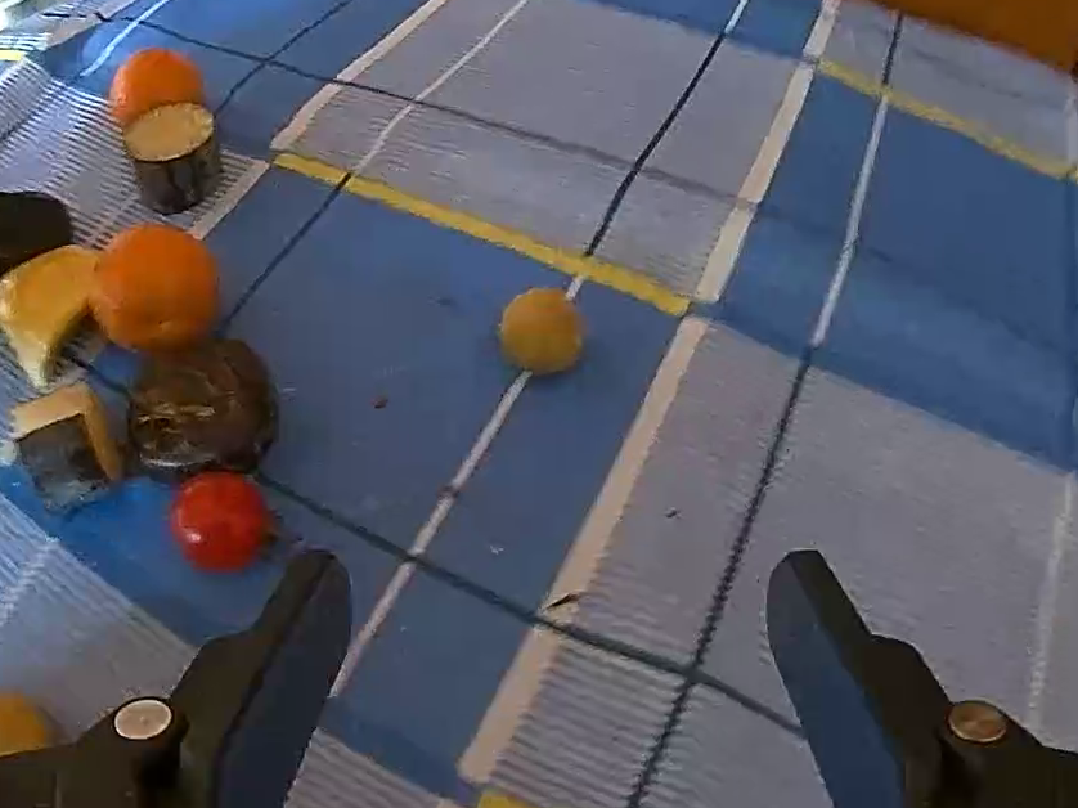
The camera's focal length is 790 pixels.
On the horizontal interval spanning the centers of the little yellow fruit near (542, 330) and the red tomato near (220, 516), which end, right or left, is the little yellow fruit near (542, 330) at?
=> right
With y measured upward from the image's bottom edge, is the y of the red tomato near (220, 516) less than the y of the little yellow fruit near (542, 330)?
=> yes
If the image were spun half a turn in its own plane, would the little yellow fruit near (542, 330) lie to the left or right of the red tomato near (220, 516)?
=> left
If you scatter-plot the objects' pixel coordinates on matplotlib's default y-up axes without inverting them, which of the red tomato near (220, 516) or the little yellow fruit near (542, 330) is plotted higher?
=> the red tomato
